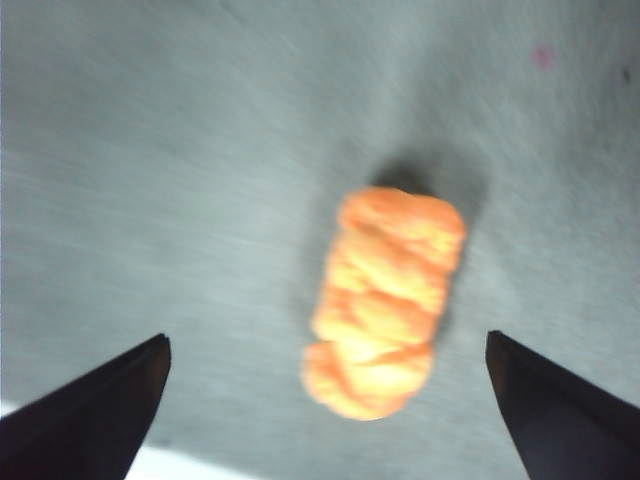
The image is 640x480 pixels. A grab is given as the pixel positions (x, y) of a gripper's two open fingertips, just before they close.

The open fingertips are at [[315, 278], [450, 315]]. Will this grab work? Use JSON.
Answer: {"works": true}

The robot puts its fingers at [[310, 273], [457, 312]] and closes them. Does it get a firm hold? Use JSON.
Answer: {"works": true}

